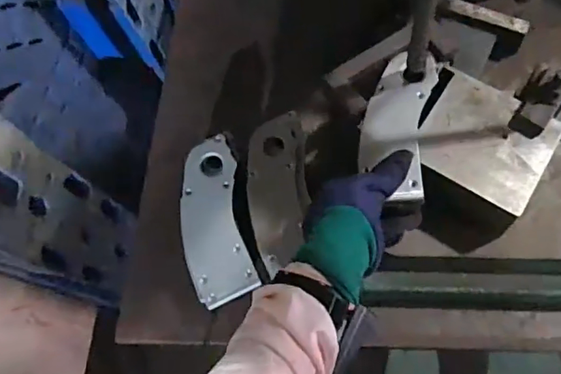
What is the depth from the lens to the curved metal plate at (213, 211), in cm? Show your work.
Edges: (197, 145), (229, 302)
True span across the view ≈ 17.5 cm
Span in pixels = √((229 − 197)² + (302 − 145)²) = 160 px
Focal length ≈ 520 px
Distance = focal length × true span / span in pixels = 520 × 17.5 / 160 = 56.9 cm
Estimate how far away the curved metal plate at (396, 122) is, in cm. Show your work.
Edges: (406, 52), (388, 201)
True span across the view ≈ 15.4 cm
Span in pixels = √((406 − 388)² + (201 − 52)²) = 150 px
Distance = focal length × true span / span in pixels = 520 × 15.4 / 150 = 53.4 cm
